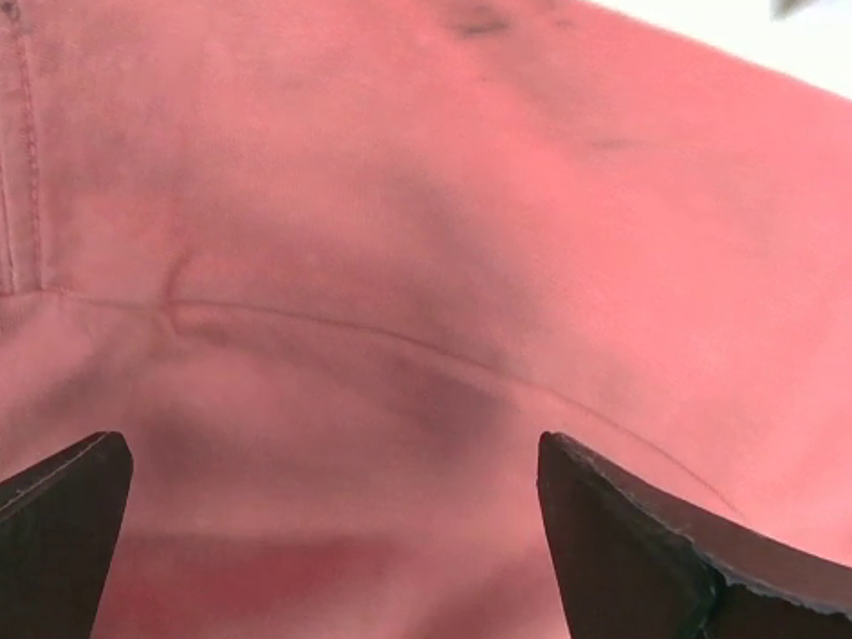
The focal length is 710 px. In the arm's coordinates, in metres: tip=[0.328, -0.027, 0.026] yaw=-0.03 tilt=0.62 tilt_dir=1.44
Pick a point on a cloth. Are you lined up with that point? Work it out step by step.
Cloth: at (262, 186)
Spot straight below the gripper: (328, 422)
Gap right in the image ≈ -0.014 m
Gap up in the image ≈ 0.054 m
Image right, in the arm's axes = (cos(yaw), sin(yaw)) = (cos(-0.03), sin(-0.03)) = (1.000, -0.030)
Image up, in the arm's axes = (-sin(yaw), cos(yaw)) = (0.030, 1.000)
Move = gap right × image right + gap up × image up = -0.014 × (1.000, -0.030) + 0.054 × (0.030, 1.000) = (-0.012, 0.054) m
Goal = tip + move = (0.328, -0.027) + (-0.012, 0.054) = (0.316, 0.027) m
Length of the move = √((-0.012)² + 0.054²) = 0.055 m
Lined up (within 0.02 m)? 0.055 ≥ 0.02, so no
